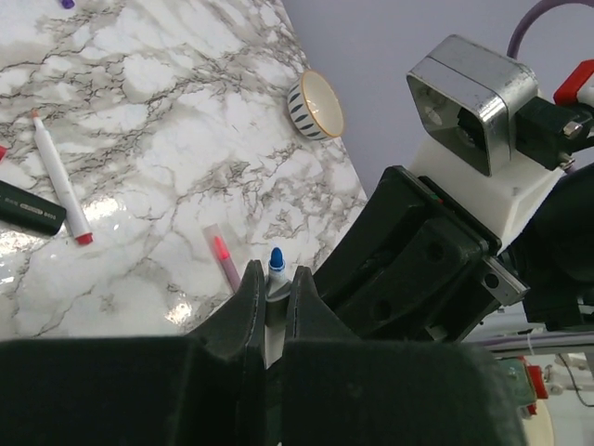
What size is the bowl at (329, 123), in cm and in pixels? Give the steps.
True span ≈ 9.9 cm
Edge pixels: (299, 78), (329, 138)
Span in pixels = sqrt((329 - 299)^2 + (138 - 78)^2) = 67 px
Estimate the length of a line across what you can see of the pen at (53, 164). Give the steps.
True span ≈ 11.0 cm
Edge pixels: (32, 113), (86, 244)
Span in pixels = sqrt((86 - 32)^2 + (244 - 113)^2) = 142 px
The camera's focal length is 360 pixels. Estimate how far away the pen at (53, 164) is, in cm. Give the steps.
Depth = focal length * true span / span in pixels = 360 * 11.0 / 142 = 27.9 cm
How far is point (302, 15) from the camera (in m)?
0.714
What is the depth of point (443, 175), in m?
0.162
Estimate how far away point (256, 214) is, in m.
0.465
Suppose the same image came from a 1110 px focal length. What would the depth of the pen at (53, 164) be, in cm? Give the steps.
Depth = focal length * true span / span in pixels = 1110 * 11.0 / 142 = 86.0 cm
